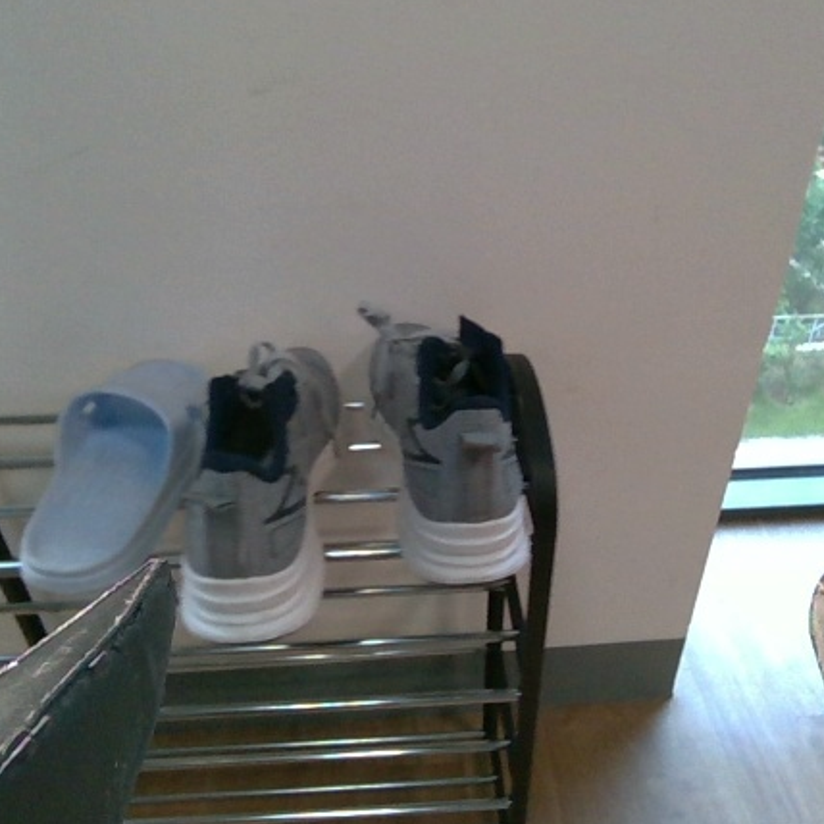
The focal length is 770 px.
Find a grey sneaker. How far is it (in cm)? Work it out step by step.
Location: (253, 553)
Edge pixels: (192, 487), (307, 499)
Apparent size = sqrt((307 - 192)**2 + (499 - 487)**2) = 116 px
Actual size ~ 6.8 cm
Distance = focal length * actual size / apparent size = 770 * 6.8 / 116 = 45.1 cm
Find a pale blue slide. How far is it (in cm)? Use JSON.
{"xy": [129, 445], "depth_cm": 49.1}
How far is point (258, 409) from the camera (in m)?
0.447
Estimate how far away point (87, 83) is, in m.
0.535
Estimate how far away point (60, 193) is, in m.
0.578
